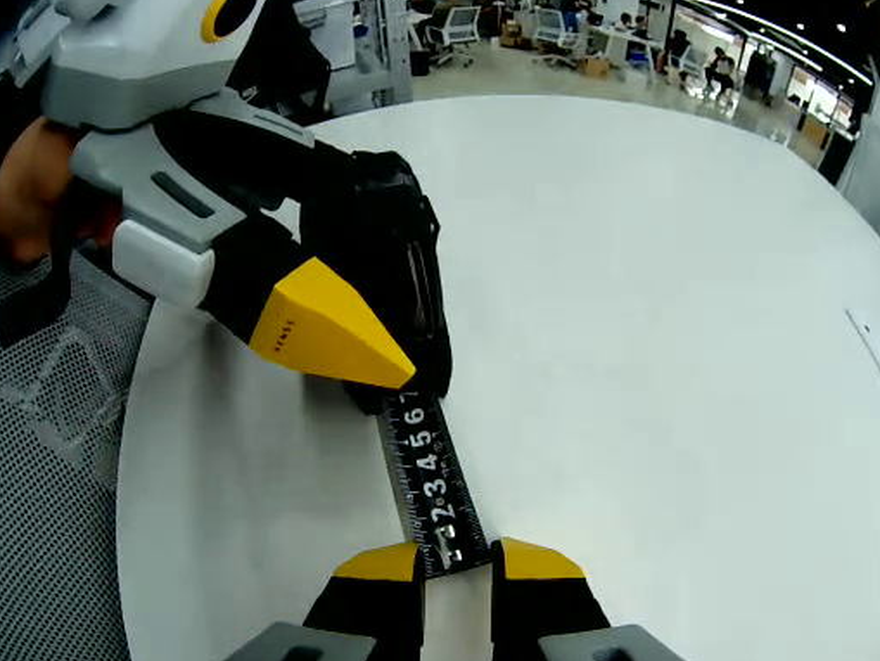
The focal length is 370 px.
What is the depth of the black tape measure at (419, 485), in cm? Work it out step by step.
True size: about 2.3 cm
Opposite edges: (397, 493), (461, 471)
Apparent size = sqrt((461 - 397)^2 + (493 - 471)^2) = 68 px
Distance from the camera = focal length * true size / apparent size = 370 * 2.3 / 68 = 12.5 cm
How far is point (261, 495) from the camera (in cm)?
13.6
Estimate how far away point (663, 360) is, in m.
0.17
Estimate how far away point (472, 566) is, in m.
0.10
